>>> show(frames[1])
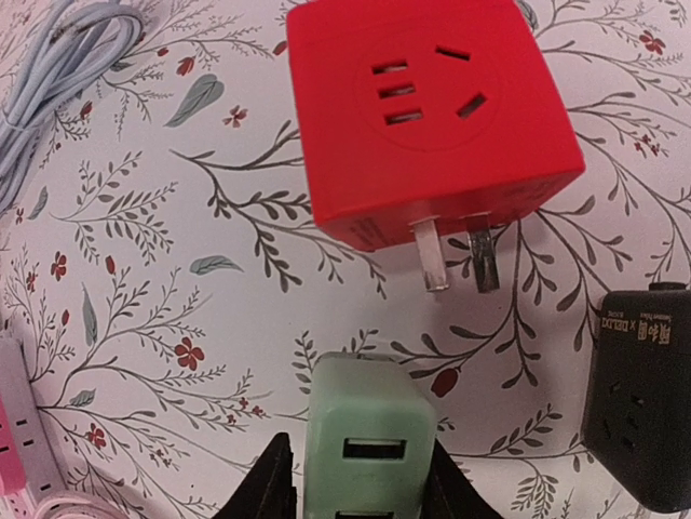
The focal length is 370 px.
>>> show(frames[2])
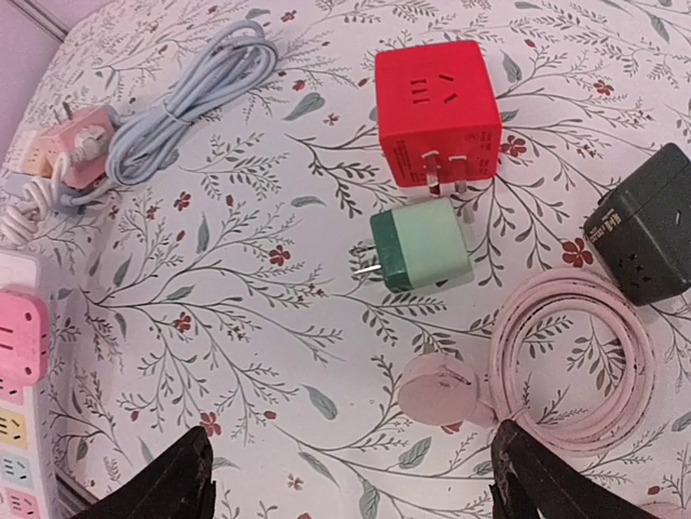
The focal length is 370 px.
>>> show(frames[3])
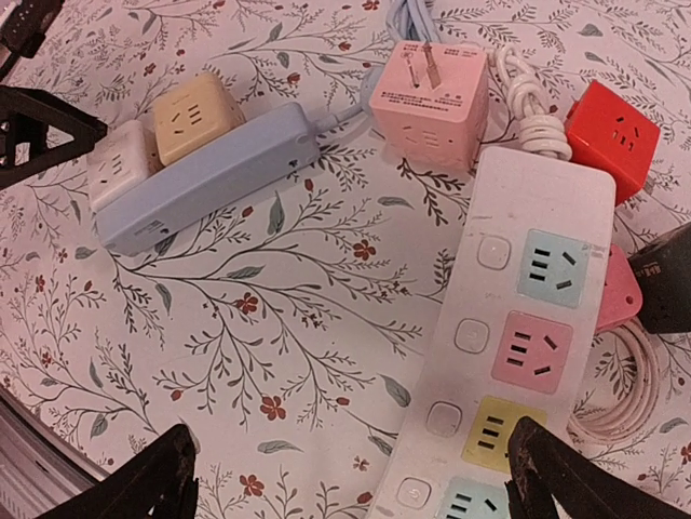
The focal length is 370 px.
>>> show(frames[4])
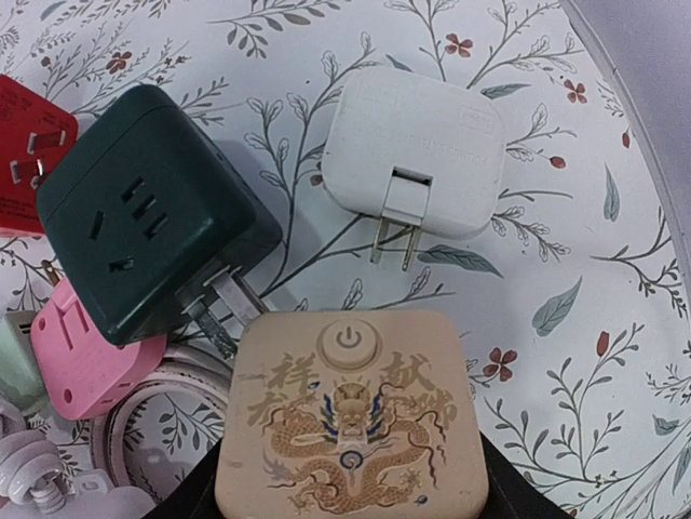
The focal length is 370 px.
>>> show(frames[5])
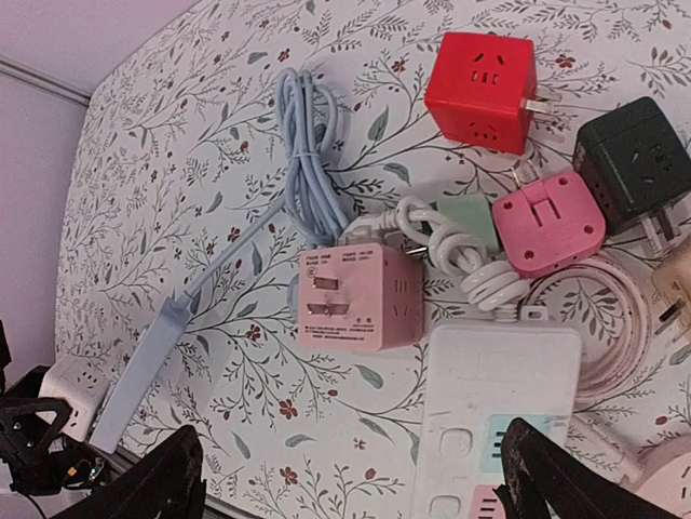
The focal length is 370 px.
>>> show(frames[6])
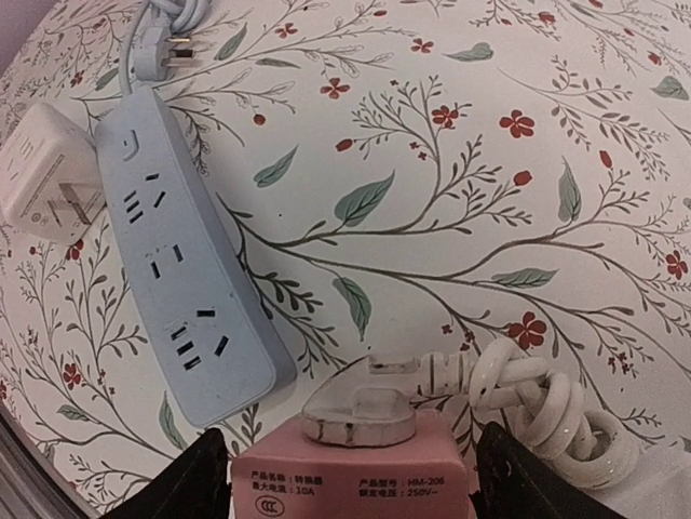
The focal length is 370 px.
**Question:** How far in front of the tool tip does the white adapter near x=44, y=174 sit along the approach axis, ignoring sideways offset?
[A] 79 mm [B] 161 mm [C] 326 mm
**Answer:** A

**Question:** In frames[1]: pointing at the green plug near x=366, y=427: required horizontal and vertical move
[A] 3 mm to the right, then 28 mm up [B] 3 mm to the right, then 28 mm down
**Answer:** A

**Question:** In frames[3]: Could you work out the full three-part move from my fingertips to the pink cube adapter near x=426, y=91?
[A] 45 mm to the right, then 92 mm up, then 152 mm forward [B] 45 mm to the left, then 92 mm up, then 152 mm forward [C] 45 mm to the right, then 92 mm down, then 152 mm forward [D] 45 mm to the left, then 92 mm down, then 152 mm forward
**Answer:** A

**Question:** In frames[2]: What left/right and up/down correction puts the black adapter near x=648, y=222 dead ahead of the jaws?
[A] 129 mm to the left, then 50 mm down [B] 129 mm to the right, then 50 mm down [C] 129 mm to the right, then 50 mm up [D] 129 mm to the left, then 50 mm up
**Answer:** C

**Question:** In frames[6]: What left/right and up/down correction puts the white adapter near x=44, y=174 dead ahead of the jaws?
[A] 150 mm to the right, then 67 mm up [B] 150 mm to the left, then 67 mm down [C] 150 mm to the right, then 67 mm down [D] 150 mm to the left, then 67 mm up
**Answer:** D

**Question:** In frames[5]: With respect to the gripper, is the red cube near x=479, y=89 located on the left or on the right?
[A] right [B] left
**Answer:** A

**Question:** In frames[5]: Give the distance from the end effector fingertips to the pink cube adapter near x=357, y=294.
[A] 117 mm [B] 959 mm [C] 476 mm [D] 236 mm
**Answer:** A

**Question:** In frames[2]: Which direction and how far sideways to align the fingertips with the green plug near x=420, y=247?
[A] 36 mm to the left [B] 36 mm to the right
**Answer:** B

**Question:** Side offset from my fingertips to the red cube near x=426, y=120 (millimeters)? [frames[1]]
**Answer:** 15 mm to the right

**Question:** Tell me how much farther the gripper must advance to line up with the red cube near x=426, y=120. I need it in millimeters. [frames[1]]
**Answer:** 11 mm

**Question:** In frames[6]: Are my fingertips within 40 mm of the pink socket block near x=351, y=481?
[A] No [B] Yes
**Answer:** B

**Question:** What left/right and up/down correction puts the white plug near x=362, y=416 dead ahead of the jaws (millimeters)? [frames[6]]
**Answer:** 3 mm to the right, then 14 mm up

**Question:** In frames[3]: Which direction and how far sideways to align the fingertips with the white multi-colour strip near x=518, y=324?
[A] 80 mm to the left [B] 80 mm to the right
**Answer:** B

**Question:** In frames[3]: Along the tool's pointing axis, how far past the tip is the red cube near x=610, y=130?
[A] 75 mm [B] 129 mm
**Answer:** B

